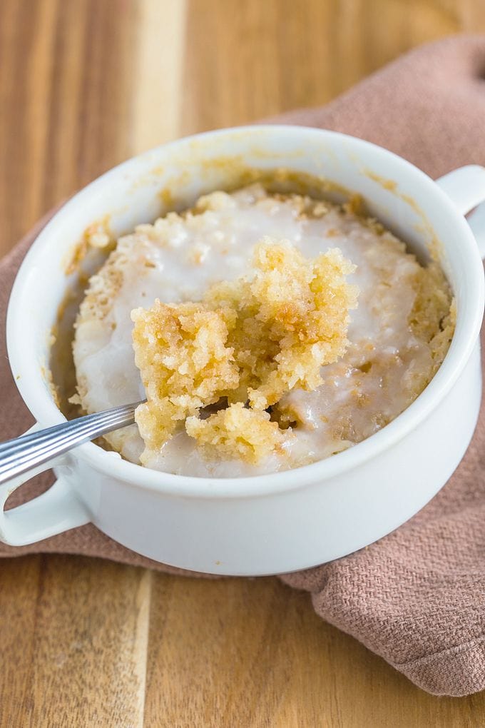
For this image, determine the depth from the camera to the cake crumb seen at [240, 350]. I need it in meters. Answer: 0.308
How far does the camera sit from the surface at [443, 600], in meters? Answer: 0.309
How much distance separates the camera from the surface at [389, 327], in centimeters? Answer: 31.9
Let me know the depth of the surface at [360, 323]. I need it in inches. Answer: 12.6
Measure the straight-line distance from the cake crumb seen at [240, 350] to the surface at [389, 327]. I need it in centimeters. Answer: 3.6
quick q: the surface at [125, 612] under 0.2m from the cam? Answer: no
